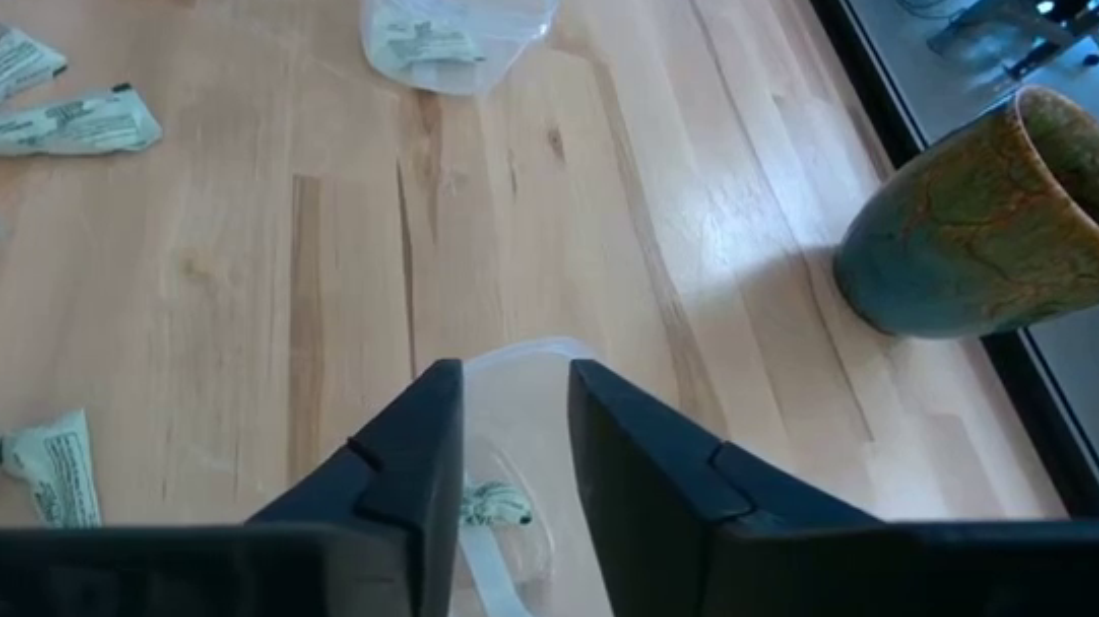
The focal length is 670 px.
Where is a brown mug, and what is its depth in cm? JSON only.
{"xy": [990, 216], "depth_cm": 27.6}
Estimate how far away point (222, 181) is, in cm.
24.6
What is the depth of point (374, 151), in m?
0.280
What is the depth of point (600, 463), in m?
0.089
